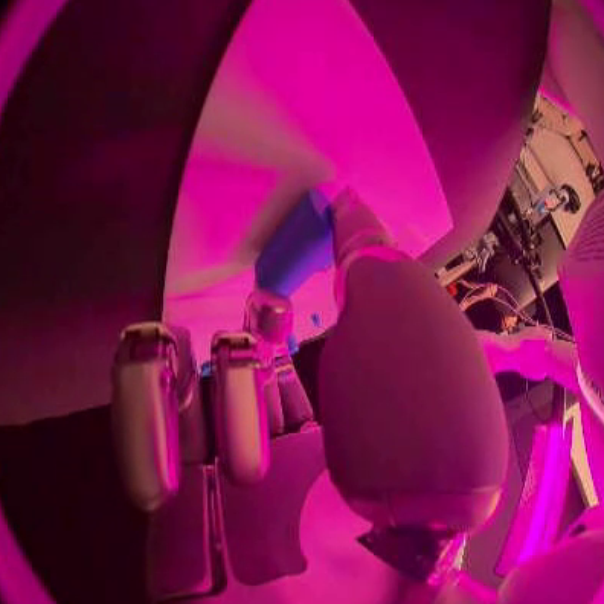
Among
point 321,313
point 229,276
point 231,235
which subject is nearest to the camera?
point 231,235

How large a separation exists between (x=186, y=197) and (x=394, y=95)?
0.369 feet

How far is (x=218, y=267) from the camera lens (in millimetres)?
137

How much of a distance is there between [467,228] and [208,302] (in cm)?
49.2

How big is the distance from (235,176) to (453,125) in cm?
15.8

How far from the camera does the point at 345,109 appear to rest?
81mm

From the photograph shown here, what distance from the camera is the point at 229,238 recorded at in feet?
0.395

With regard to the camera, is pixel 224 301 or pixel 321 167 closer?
pixel 321 167

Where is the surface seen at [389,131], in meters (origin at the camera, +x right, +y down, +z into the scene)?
(0.050, -0.082, 0.100)

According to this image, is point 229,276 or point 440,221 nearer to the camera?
point 229,276

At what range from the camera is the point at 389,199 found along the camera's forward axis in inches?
6.14

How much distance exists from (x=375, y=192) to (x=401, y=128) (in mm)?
47

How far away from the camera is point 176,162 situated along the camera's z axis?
0.073 meters

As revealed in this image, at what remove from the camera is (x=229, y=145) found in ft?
0.248

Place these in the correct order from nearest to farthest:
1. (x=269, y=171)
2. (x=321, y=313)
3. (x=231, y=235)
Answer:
(x=269, y=171), (x=231, y=235), (x=321, y=313)

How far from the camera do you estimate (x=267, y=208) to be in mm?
115

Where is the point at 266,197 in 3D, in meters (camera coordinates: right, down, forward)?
(-0.020, -0.046, 0.109)

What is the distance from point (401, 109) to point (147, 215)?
5.65 inches

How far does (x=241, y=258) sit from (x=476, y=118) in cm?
21.2

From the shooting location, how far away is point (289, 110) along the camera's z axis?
74 millimetres

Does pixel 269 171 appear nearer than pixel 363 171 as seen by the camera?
Yes

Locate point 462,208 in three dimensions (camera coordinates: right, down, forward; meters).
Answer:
(0.243, -0.119, 0.242)

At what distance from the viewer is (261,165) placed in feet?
0.298
